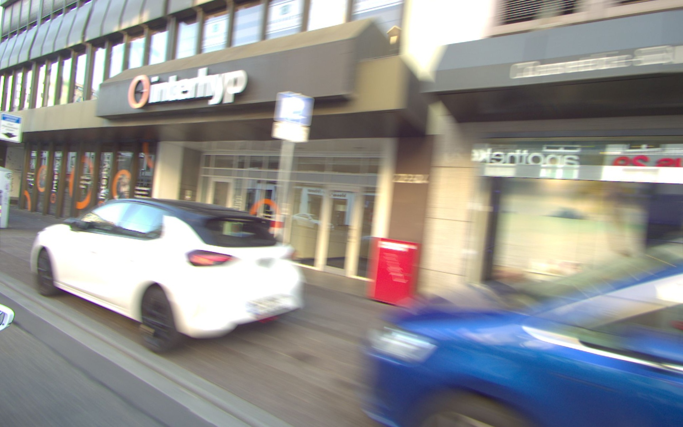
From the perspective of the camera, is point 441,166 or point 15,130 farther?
point 15,130

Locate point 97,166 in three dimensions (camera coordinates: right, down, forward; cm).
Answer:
(-882, -195, 1260)

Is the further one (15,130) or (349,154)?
(15,130)

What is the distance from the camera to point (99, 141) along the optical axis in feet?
38.4

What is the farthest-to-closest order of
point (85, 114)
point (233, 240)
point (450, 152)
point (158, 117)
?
point (85, 114), point (158, 117), point (450, 152), point (233, 240)

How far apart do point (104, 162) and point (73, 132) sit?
2329mm

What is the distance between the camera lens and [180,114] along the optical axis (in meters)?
7.54

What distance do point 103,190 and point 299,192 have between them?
775 cm

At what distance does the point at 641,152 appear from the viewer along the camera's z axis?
5116 mm

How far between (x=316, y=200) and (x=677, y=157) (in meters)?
7.96

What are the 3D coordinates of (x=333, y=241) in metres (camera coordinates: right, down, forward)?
(-0.32, 0.61, 12.03)

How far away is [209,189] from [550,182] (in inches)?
383

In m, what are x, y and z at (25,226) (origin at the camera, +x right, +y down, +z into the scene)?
(-10.47, 0.10, 11.57)

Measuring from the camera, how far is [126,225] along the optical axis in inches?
156

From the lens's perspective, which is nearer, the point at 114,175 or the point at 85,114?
the point at 85,114

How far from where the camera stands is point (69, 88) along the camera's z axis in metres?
13.9

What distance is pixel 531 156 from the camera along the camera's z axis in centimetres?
579

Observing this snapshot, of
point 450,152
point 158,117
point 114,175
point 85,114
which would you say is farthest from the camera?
point 114,175

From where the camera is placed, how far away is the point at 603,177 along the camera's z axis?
192 inches

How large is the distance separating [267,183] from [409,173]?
5271mm

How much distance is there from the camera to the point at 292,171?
972 centimetres

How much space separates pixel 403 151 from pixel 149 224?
173 inches

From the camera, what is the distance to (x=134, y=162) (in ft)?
37.1
